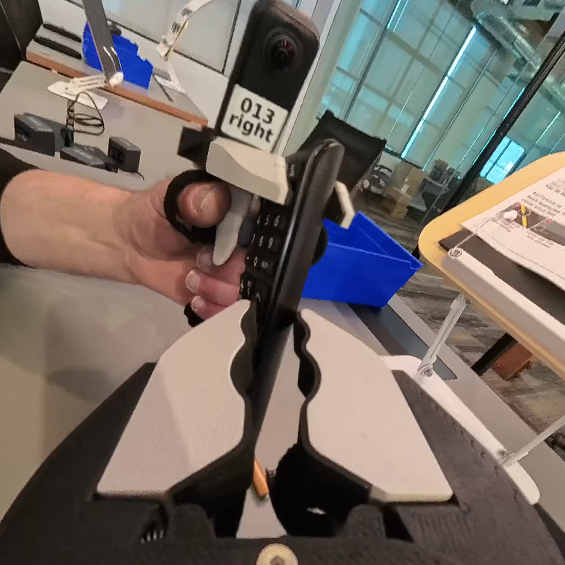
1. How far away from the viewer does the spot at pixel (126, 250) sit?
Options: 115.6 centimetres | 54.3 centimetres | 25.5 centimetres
25.5 centimetres
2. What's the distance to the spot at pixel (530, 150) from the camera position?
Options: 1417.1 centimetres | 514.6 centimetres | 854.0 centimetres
514.6 centimetres
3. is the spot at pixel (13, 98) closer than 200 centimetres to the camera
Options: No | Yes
Yes
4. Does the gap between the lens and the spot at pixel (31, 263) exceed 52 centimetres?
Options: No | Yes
No
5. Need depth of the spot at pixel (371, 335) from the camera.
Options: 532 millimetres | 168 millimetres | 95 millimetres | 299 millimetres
532 millimetres
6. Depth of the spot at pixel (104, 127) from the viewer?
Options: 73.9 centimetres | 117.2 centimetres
117.2 centimetres
